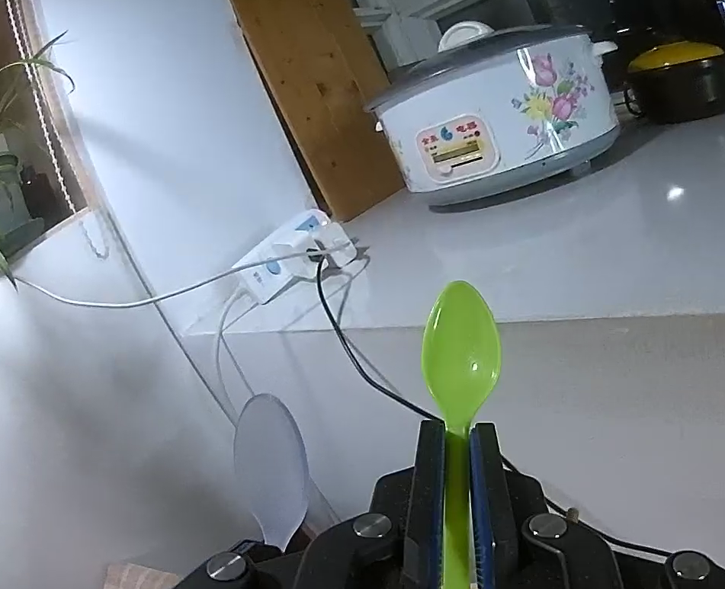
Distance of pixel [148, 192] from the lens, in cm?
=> About 54.8 centimetres
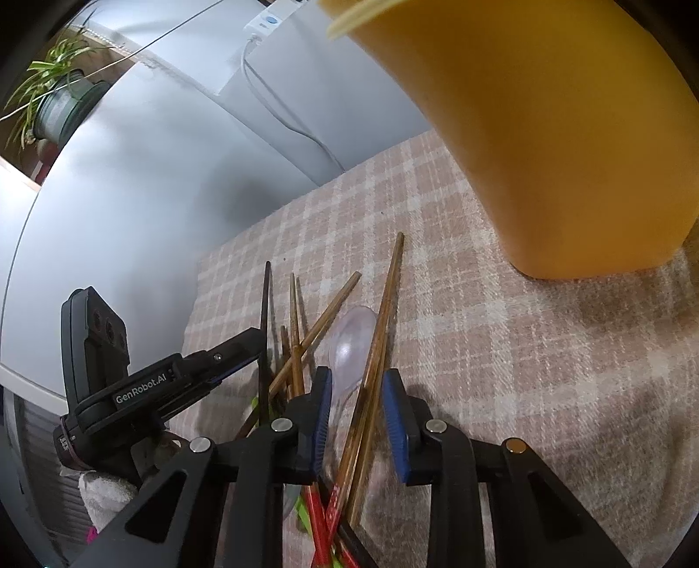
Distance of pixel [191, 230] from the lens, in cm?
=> About 37.7 centimetres
